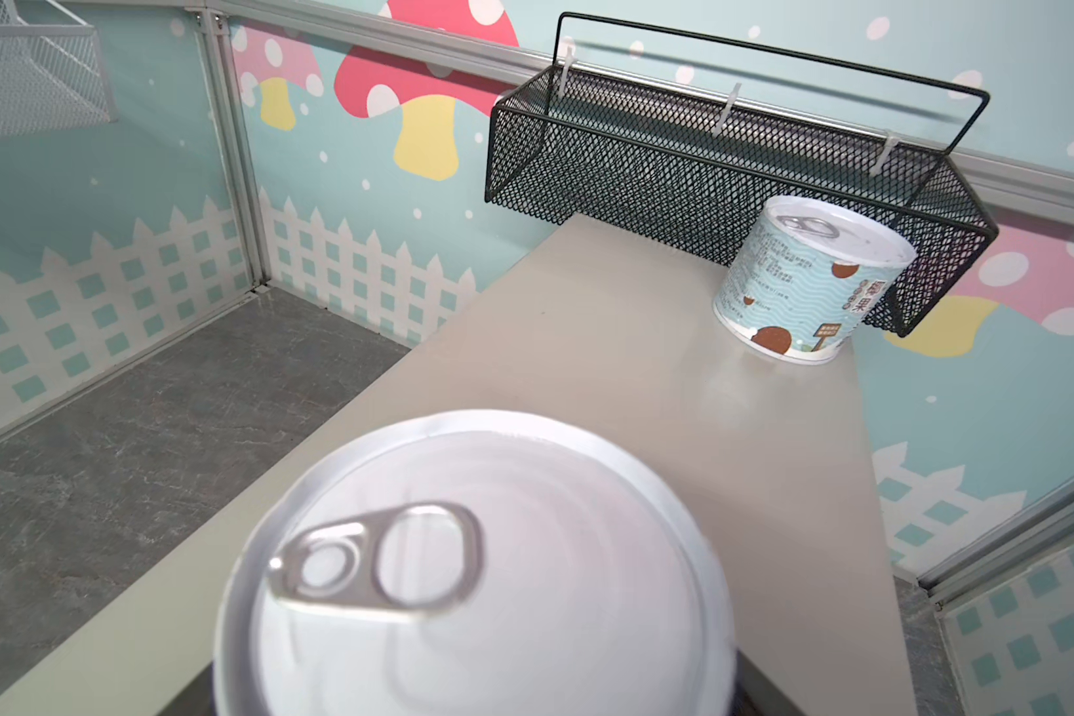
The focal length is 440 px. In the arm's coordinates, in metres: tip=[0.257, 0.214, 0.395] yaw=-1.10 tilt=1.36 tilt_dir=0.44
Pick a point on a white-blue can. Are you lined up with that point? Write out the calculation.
White-blue can: pixel (817, 263)
Spot straight below the gripper: (476, 627)
Gap right in the picture: about 0.172 m
Gap up in the picture: about 0.164 m
Picture right, in the arm's axes = (cos(yaw), sin(yaw)) = (cos(-1.10), sin(-1.10)) = (0.454, -0.891)
Picture up, in the arm's axes = (-sin(yaw), cos(yaw)) = (0.891, 0.454)
Move = gap right * picture right + gap up * picture up = 0.172 * (0.454, -0.891) + 0.164 * (0.891, 0.454) = (0.224, -0.079) m
Target = tip + move = (0.257, 0.214) + (0.224, -0.079) = (0.481, 0.135) m
Length of the move = sqrt(0.224^2 + (-0.079)^2) = 0.238 m
Lined up (within 0.02 m)? 0.238 >= 0.02, so no
